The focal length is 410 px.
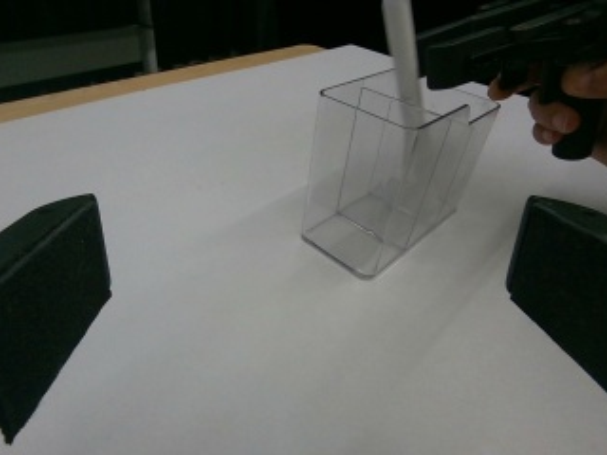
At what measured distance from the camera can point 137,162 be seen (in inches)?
13.61

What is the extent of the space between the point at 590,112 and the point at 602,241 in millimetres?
260

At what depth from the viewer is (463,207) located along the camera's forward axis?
0.344 m

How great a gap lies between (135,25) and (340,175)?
1867mm

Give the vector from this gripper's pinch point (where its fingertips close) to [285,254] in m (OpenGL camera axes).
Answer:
(-0.015, -0.016, -0.162)

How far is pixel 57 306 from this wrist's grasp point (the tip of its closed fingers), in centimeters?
6.5

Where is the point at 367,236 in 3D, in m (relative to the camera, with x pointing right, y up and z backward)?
(0.037, -0.005, -0.248)

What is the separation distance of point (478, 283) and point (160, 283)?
0.657 feet

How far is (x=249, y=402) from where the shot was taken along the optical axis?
7.44 inches

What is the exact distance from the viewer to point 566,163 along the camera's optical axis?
1.396 ft

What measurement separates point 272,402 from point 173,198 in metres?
0.181

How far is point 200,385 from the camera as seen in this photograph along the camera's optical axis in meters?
0.193

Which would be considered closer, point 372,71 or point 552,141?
point 552,141

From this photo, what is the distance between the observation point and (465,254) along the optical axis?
0.294 metres

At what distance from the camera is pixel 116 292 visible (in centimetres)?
23.2

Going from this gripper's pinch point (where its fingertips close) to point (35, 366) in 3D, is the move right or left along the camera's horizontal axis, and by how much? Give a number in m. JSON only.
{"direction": "left", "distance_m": 0.043}

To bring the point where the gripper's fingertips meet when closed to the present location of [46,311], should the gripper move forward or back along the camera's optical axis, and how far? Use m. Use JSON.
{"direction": "back", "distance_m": 0.050}

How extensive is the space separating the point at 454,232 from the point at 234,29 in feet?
8.469

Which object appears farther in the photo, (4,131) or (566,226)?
(4,131)

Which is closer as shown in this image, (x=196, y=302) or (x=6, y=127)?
(x=196, y=302)

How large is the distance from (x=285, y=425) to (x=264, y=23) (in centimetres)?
157.1

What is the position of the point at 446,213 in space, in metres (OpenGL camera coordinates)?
(0.106, 0.011, -0.315)

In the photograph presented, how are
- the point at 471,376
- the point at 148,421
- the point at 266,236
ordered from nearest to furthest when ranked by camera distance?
the point at 148,421, the point at 471,376, the point at 266,236

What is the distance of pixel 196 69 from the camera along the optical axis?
604mm

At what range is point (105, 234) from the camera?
0.890 feet

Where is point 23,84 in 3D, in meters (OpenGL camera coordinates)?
(-1.088, 0.558, -1.523)

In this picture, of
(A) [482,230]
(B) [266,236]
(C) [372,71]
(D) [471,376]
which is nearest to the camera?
(D) [471,376]
